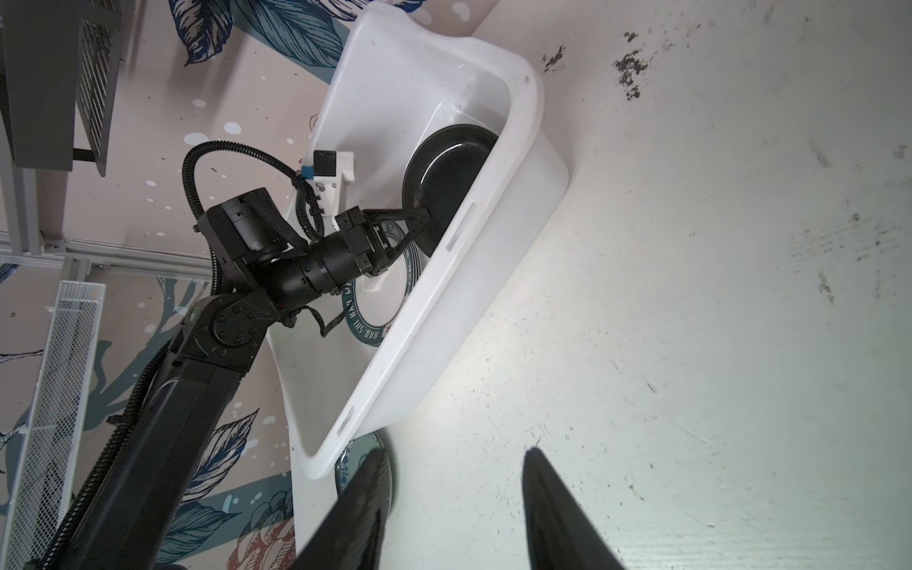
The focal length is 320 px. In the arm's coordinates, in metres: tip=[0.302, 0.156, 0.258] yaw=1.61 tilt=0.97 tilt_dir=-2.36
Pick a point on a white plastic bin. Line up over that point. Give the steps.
White plastic bin: at (523, 124)
Where the gripper would land: (656, 386)
Gap right in the picture ≈ -0.026 m
Gap up in the picture ≈ 0.164 m
Picture right, in the arm's axes = (cos(yaw), sin(yaw)) = (cos(1.61), sin(1.61)) = (-0.039, 0.999)
Picture up, in the arm's axes = (-sin(yaw), cos(yaw)) = (-0.999, -0.039)
Move = gap right × picture right + gap up × picture up = -0.026 × (-0.039, 0.999) + 0.164 × (-0.999, -0.039) = (-0.163, -0.032) m
Goal = tip + move = (0.302, 0.156) + (-0.163, -0.032) = (0.139, 0.124) m
Length of the move = √((-0.163)² + (-0.032)²) = 0.166 m
Lined up to begin with (within 0.02 m)? 0.166 ≥ 0.02, so no
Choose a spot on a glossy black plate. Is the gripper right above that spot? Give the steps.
Glossy black plate: at (444, 172)
Where the gripper would land: (656, 386)
Gap right in the picture ≈ -0.198 m
Gap up in the picture ≈ 0.233 m
Picture right, in the arm's axes = (cos(yaw), sin(yaw)) = (cos(1.61), sin(1.61)) = (-0.039, 0.999)
Picture up, in the arm's axes = (-sin(yaw), cos(yaw)) = (-0.999, -0.039)
Move = gap right × picture right + gap up × picture up = -0.198 × (-0.039, 0.999) + 0.233 × (-0.999, -0.039) = (-0.225, -0.207) m
Goal = tip + move = (0.302, 0.156) + (-0.225, -0.207) = (0.077, -0.051) m
Length of the move = √((-0.225)² + (-0.207)²) = 0.306 m
Lined up (within 0.02 m)? 0.306 ≥ 0.02, so no
